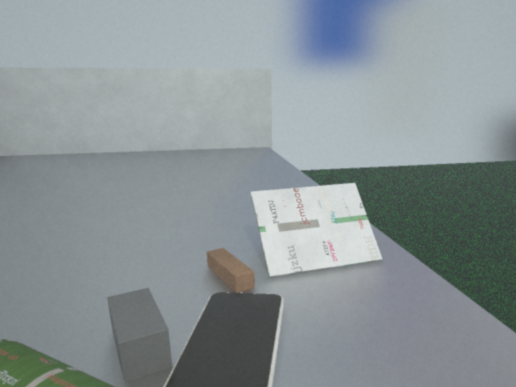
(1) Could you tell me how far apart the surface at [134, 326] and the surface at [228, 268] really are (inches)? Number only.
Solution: 5
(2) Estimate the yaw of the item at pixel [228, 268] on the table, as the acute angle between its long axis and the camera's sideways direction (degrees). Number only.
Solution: 61
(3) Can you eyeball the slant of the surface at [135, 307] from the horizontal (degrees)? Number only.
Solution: 0
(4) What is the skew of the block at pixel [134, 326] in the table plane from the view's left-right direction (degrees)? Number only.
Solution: 64
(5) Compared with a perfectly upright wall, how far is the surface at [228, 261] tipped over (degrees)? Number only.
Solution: 89
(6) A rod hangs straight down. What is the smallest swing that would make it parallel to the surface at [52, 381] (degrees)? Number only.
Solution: 87
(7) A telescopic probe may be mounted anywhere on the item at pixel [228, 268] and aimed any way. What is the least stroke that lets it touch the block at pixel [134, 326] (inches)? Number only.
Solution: 3
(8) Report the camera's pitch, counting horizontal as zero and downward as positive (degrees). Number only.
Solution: 14
